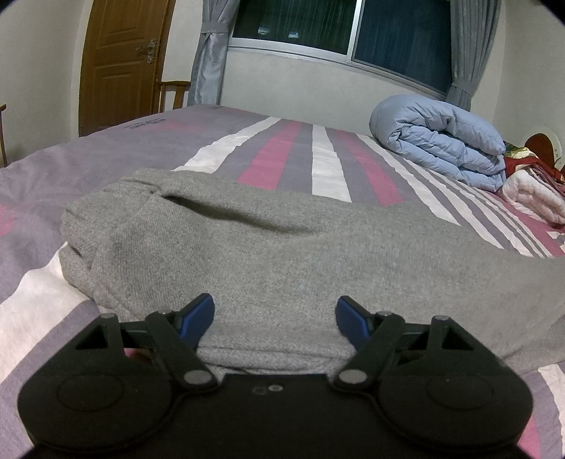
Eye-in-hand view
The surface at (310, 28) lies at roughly 134.9 cm from the camera.
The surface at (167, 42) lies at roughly 133.7 cm from the camera.
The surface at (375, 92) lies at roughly 149.7 cm from the camera.
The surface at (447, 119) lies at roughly 72.0 cm from the camera.
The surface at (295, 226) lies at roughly 21.5 cm from the camera.
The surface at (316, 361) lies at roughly 12.7 cm from the camera.
